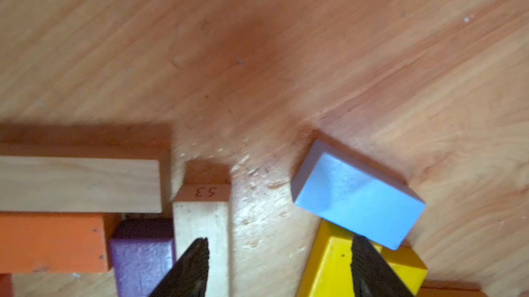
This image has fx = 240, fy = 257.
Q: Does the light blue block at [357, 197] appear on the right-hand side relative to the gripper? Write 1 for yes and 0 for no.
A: 1
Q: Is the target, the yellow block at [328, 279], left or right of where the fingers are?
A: right
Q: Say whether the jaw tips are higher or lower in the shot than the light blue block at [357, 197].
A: lower
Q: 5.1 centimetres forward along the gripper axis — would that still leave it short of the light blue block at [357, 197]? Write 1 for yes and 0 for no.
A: 0
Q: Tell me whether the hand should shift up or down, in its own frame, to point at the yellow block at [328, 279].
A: down
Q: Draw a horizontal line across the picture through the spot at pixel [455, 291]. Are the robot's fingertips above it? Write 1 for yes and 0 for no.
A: 1
